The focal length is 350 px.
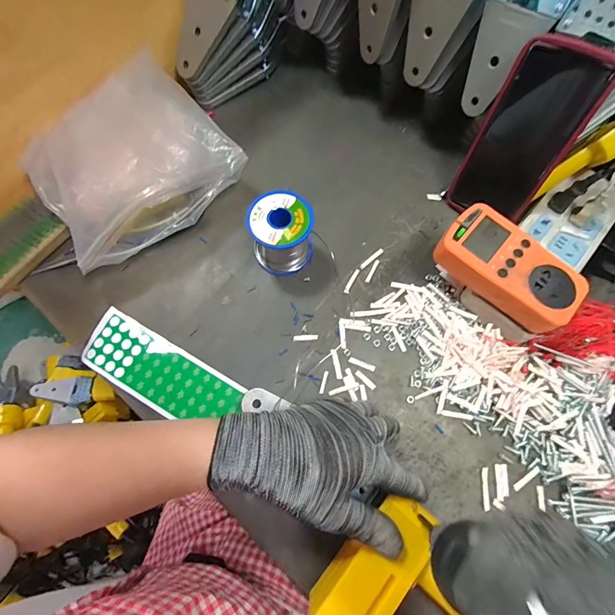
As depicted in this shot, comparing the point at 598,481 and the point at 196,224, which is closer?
the point at 598,481

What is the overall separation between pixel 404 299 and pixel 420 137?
0.799ft

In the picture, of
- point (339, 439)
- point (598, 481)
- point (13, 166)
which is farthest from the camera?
point (13, 166)

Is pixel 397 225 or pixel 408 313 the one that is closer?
pixel 408 313

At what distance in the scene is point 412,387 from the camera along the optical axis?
1.137 feet

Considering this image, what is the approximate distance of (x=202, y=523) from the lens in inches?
15.95

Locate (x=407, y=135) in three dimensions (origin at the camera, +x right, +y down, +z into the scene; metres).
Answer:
(0.136, -0.233, 0.473)

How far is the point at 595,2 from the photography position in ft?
0.92

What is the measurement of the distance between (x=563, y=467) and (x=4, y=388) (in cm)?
114.2

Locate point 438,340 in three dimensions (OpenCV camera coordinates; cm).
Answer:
(13.4, 3.4, 35.5)

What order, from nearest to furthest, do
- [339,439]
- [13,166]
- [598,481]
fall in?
1. [339,439]
2. [598,481]
3. [13,166]

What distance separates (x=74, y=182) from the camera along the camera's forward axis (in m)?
0.34

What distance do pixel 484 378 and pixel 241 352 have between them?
0.801 ft

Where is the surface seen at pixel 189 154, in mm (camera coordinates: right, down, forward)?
(-125, -161, 366)

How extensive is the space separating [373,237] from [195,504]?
1.268 feet

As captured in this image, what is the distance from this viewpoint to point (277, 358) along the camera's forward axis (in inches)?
14.21

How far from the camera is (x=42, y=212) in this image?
1.252ft

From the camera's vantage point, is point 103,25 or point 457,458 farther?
point 103,25

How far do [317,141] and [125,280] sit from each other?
29.5cm

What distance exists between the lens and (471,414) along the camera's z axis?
336mm

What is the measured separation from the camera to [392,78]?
18.19 inches

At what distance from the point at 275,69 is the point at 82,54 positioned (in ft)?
0.80

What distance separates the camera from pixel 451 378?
1.122 ft
